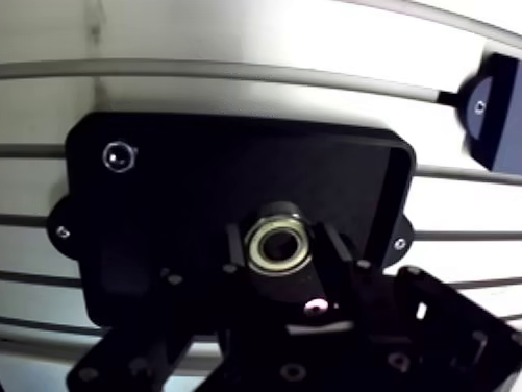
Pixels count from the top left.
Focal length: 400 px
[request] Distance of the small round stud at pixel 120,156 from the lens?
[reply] Maybe 21.3 cm.
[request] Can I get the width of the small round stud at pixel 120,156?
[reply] Just about 1.8 cm.
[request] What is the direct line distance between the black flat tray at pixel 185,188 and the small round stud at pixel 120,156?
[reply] 4.1 cm or so.
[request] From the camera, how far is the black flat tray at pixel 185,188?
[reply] Roughly 22.5 cm.
